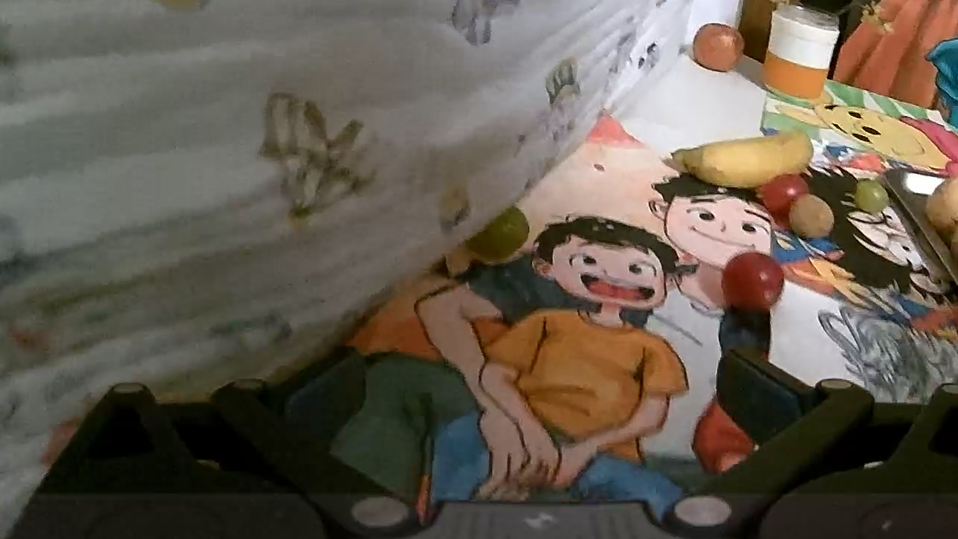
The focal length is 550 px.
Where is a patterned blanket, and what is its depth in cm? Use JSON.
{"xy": [276, 38], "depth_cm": 9.9}
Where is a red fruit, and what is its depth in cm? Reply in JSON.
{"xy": [752, 281], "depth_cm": 23.8}
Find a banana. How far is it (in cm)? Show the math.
Position in the image: (748, 158)
Edges: (739, 138), (747, 189)
Size in the image = sqrt((747 - 739)^2 + (189 - 138)^2) = 52 px
Physical size: about 3.5 cm
Depth = focal length * physical size / size in the image = 550 * 3.5 / 52 = 37.0 cm
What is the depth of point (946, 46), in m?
0.715
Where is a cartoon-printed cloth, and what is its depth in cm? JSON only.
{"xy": [588, 372], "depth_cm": 20.4}
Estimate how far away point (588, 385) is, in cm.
19.9
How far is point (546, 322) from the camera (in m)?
0.226
